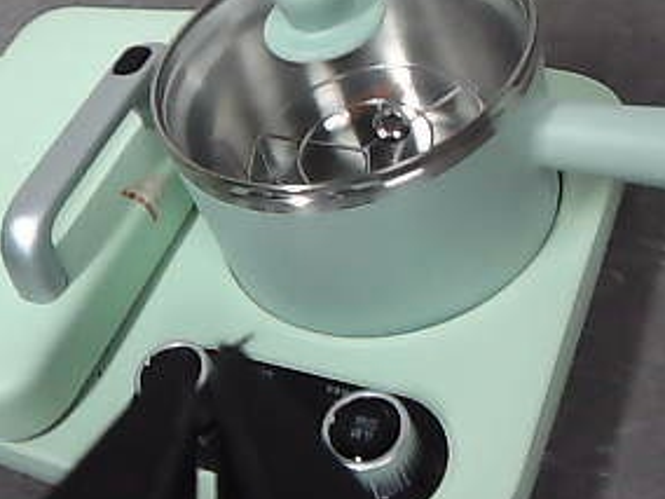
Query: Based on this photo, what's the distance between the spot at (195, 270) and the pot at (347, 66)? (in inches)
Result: about 5.0 inches
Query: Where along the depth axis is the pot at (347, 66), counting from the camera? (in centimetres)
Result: about 41.7 centimetres
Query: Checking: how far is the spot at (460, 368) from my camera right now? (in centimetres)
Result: about 42.0 centimetres
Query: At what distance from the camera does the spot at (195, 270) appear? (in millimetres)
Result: about 485 millimetres
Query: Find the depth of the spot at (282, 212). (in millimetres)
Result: about 388 millimetres
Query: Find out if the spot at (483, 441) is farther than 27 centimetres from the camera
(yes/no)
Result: yes
